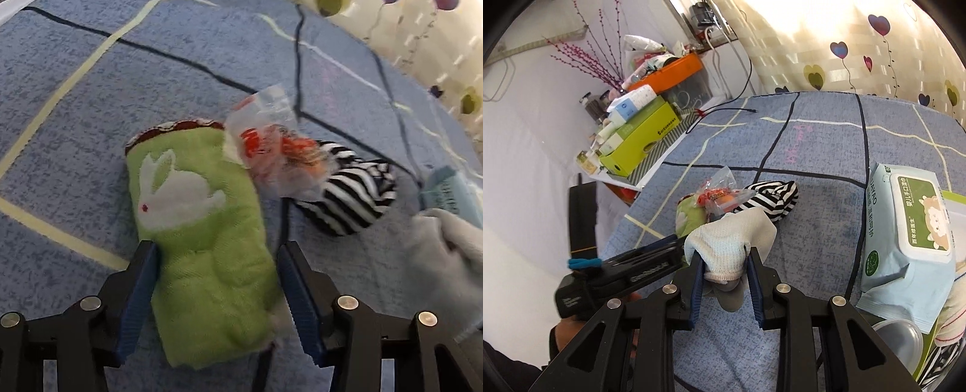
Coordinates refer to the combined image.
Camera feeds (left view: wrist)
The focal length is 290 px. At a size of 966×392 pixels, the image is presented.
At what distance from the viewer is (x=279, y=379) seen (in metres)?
0.124

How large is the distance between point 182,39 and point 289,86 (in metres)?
0.104

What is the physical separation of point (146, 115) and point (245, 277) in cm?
11.8

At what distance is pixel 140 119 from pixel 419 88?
55.0cm

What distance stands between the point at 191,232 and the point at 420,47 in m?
0.670

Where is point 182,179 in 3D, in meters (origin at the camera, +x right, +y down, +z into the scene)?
(-0.025, -0.007, 0.121)

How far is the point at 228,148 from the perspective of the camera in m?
0.134

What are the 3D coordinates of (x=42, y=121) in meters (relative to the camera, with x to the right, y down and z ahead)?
(-0.116, -0.043, 0.133)

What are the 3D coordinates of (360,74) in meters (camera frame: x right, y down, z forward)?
(0.170, -0.165, 0.348)

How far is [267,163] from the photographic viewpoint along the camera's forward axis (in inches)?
5.39

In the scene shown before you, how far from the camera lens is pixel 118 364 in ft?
0.212

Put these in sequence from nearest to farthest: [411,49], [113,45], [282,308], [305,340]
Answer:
1. [305,340]
2. [282,308]
3. [113,45]
4. [411,49]

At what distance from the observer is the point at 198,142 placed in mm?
130

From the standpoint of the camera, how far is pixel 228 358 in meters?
0.102

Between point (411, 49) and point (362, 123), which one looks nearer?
point (362, 123)

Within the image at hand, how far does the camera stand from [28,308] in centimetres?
9.2

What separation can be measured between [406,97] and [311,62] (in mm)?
219

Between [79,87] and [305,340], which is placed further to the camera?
[79,87]

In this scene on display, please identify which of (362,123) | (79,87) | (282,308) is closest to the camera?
(282,308)

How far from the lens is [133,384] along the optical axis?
0.098m

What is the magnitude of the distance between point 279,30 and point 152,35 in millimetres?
173

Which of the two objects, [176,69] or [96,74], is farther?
[176,69]

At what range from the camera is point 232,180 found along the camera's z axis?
127mm
